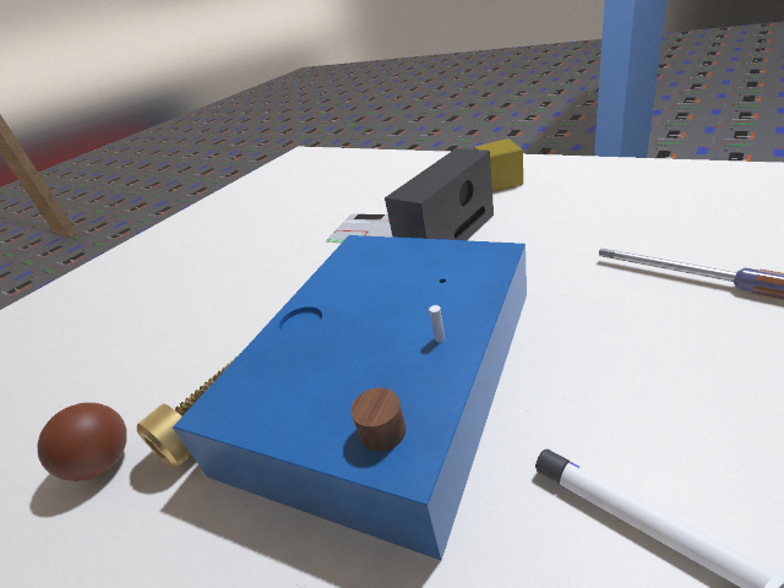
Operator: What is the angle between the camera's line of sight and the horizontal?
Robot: 35°.
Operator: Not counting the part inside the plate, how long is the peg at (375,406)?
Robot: 1.5cm.
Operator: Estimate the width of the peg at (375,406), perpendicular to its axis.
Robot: 1.9cm.
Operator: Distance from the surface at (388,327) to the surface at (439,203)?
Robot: 12.9cm.
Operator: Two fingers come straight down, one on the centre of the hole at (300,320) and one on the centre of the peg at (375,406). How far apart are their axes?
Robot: 9.7cm.
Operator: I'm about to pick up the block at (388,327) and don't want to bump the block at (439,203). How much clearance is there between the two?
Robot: 1.6cm.
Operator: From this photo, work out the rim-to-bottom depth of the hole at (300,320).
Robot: 0.4cm.
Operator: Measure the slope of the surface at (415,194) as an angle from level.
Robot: 0°.
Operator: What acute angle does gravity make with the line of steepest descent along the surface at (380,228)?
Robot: 90°.
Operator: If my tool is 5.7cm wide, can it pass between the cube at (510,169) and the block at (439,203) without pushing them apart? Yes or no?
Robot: No.
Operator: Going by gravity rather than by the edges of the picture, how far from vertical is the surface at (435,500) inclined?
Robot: 2°.
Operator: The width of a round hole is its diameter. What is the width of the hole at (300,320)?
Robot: 2.5cm.
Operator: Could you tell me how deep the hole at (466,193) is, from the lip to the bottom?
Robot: 0.5cm.
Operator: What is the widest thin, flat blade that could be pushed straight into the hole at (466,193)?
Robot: 2.1cm.
